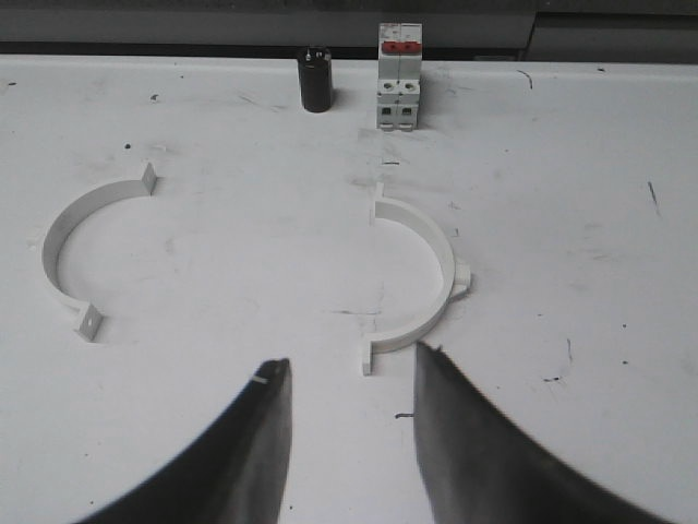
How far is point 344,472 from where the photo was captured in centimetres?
32.6

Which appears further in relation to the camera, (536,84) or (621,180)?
(536,84)

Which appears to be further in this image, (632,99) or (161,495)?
(632,99)

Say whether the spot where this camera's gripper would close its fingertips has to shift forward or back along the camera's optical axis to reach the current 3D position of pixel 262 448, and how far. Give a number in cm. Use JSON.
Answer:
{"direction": "back", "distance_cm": 3.5}

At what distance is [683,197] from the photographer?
431mm

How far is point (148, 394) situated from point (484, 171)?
309 millimetres

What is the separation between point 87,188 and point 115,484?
0.23 metres

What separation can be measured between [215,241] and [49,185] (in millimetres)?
161

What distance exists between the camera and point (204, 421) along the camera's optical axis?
345 millimetres

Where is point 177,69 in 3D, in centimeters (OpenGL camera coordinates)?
(-16.7, 17.8, -53.6)

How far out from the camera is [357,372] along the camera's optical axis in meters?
0.36

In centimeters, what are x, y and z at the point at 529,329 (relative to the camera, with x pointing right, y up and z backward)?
(12.7, -5.5, -37.3)

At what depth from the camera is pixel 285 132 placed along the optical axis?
1.589 ft

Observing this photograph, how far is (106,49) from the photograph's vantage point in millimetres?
556

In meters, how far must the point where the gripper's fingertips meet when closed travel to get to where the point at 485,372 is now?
0.26

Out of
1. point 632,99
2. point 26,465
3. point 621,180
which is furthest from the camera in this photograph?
point 632,99

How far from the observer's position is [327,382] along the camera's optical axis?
35.7 cm

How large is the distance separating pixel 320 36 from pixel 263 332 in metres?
0.31

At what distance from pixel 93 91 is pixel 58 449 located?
0.34 metres

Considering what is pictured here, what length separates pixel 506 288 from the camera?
391 mm

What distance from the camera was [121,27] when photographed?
533 mm

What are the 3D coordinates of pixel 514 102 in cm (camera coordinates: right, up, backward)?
(15.5, 13.5, -49.6)

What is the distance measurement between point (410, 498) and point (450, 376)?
0.819 ft

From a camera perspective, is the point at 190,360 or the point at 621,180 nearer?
the point at 190,360

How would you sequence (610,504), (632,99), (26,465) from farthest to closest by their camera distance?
1. (632,99)
2. (26,465)
3. (610,504)

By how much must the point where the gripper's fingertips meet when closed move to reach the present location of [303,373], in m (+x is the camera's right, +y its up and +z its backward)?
(-0.031, -0.051, -0.244)

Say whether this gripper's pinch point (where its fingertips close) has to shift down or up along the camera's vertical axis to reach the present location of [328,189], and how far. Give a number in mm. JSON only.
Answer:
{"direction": "up", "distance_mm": 82}
